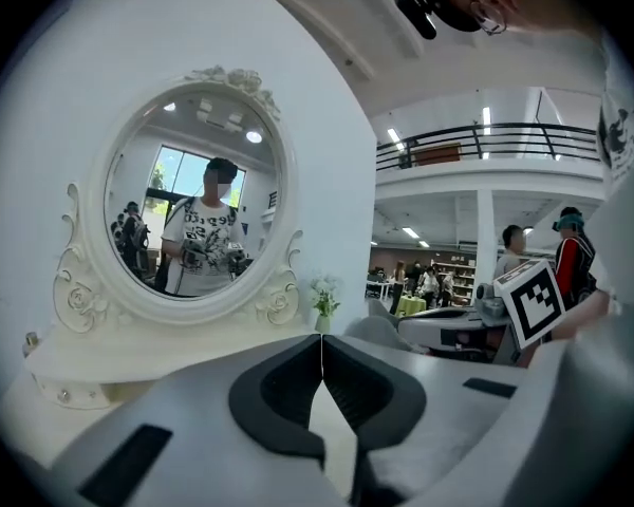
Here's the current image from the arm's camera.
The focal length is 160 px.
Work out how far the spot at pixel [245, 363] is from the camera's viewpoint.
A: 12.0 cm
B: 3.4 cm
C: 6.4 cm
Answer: C
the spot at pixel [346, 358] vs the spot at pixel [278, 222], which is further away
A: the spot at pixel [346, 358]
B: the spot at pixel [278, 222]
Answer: B
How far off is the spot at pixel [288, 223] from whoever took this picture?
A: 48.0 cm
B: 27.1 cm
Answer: A
